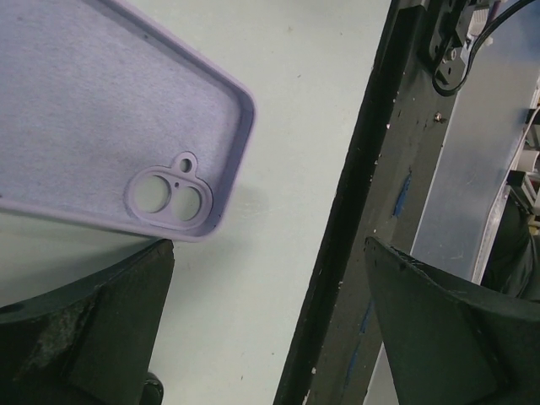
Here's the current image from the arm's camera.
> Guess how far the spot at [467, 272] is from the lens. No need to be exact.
23in
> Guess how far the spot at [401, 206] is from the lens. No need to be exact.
12in
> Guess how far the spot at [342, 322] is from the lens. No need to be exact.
11in
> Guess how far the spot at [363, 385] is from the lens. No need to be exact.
14in
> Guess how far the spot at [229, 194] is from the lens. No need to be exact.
6in
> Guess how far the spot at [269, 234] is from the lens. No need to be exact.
8in
